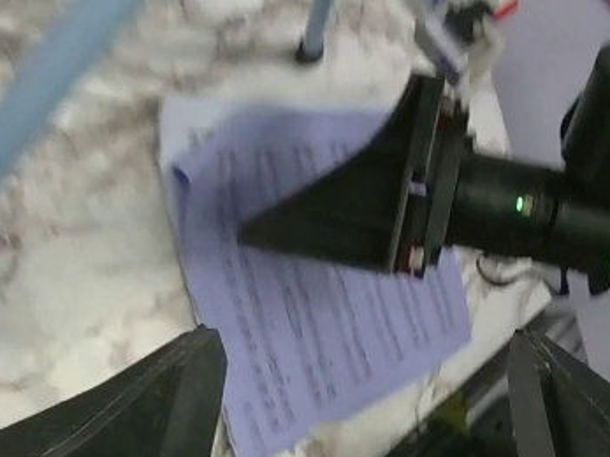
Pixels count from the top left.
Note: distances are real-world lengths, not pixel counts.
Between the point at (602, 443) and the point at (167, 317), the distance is 30.8 cm.
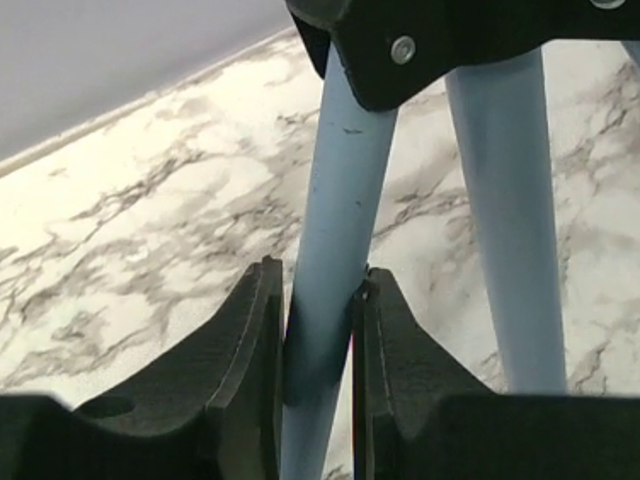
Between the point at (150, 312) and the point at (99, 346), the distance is 3.6 cm.
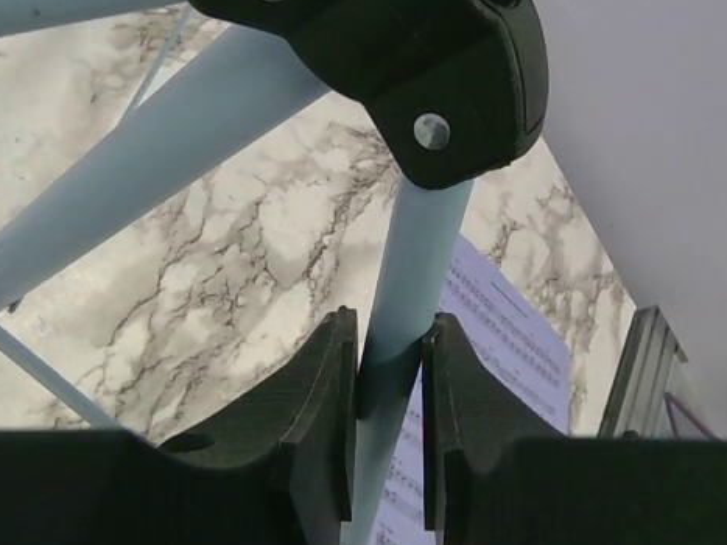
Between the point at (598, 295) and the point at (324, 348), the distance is 60.5 cm.
